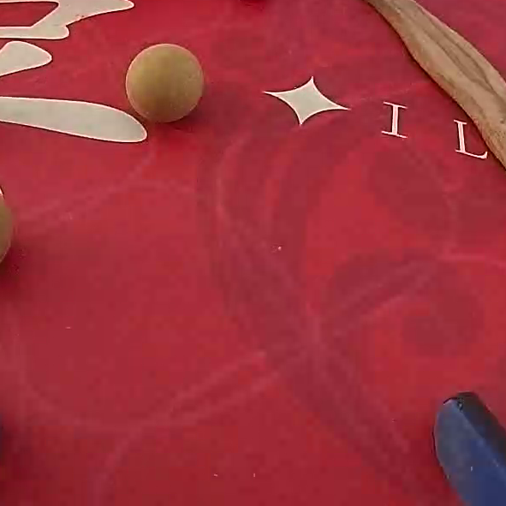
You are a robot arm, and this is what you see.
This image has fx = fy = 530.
> Could you estimate how far the yellow-green fruit at pixel column 165, row 81 is from the camera?
It's roughly 6.1 inches from the lens.
> Looking at the yellow-green fruit at pixel column 165, row 81, how wide is it?
About 1.0 inches.
